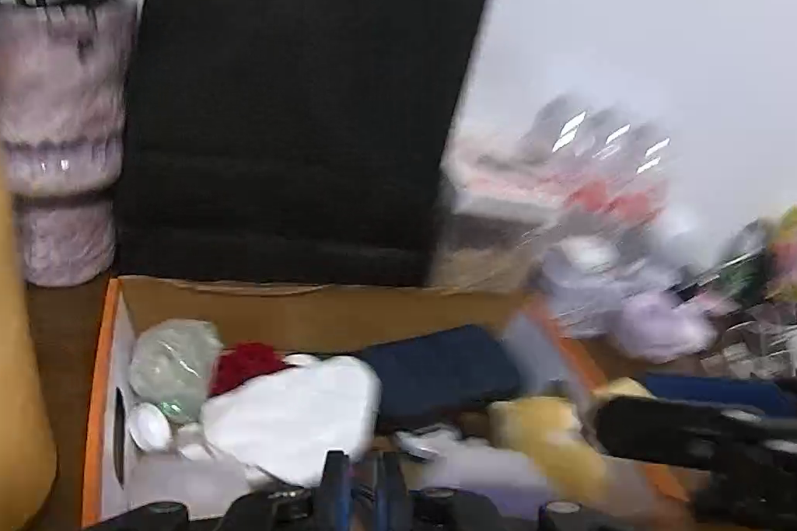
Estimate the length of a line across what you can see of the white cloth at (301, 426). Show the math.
Real size: about 10.3 cm
Edges: (220, 450), (377, 404)
Size in pixels = sqrt((377 - 220)^2 + (450 - 404)^2) = 164 px
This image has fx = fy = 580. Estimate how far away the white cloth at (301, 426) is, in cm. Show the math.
Distance = focal length * real size / size in pixels = 580 * 10.3 / 164 = 36.4 cm
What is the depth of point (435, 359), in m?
0.419
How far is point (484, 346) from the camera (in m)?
0.448
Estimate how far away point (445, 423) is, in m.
0.400
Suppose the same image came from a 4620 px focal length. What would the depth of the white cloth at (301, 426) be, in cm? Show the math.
Distance = focal length * real size / size in pixels = 4620 * 10.3 / 164 = 290.2 cm
